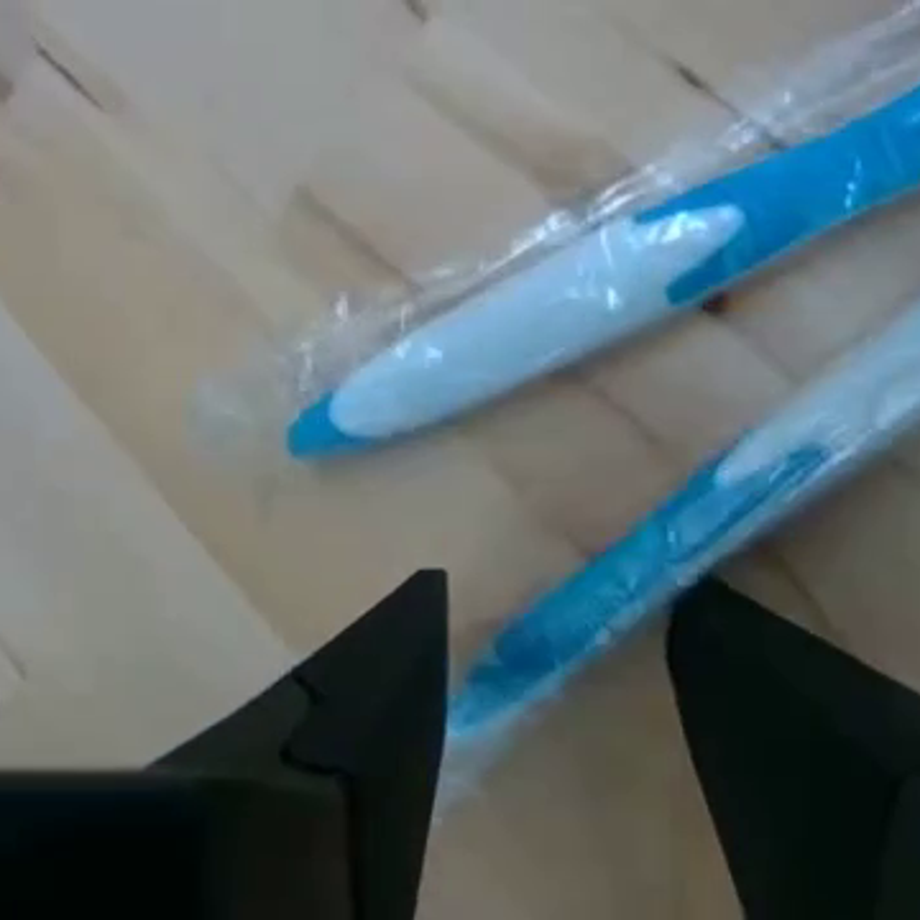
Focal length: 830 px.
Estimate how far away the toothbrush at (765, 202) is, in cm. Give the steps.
Actual span ≈ 1.1 cm
Edge pixels: (749, 168), (787, 249)
Span in the image = √((787 − 749)² + (249 − 168)²) = 89 px
Distance = focal length × actual span / span in the image = 830 × 1.1 / 89 = 10.3 cm
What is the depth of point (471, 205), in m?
0.117
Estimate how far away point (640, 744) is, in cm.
10.8
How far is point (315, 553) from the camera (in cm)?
12.5
